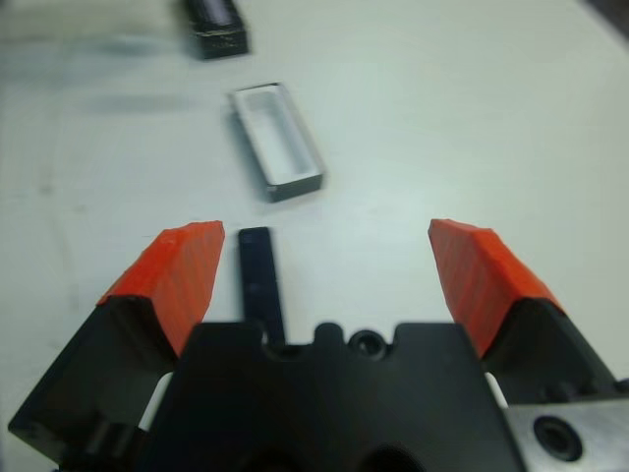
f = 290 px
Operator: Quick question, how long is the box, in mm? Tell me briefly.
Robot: 107 mm.
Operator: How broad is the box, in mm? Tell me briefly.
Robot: roughly 51 mm
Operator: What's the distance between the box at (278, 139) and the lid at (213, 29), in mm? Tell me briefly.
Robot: Just about 122 mm.
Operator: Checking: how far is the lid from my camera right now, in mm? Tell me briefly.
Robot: It's roughly 268 mm from the lens.
